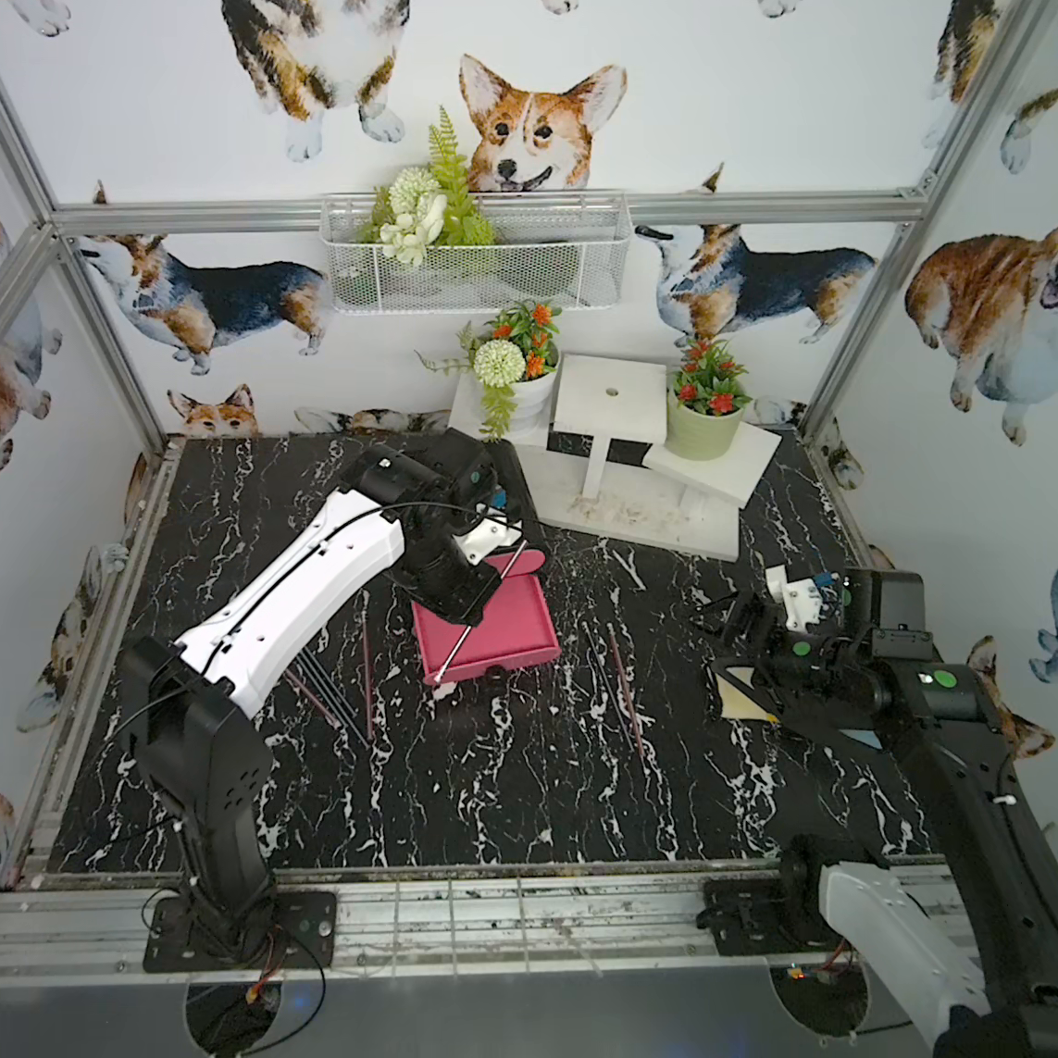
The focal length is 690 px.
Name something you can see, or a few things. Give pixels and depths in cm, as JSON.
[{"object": "red pencil near drawer", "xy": [366, 646], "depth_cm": 97.5}, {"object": "red pencil right group", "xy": [628, 703], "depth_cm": 91.7}, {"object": "white wire basket", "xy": [558, 240], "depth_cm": 95.5}, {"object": "green fern with white flowers", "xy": [422, 208], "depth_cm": 80.3}, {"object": "white wooden stand", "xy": [628, 482], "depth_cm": 114.1}, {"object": "white pot orange flowers", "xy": [514, 362], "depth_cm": 87.6}]
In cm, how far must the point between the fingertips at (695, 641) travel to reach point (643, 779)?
21.2
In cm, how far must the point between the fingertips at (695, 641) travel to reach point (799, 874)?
23.8
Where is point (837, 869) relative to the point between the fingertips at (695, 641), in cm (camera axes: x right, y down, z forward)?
8.7, 18.4, -12.9
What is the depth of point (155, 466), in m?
1.243
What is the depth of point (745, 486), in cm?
95.7
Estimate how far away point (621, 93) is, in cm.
85.9
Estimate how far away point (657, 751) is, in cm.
87.9
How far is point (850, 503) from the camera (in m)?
1.197
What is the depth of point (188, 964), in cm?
73.1
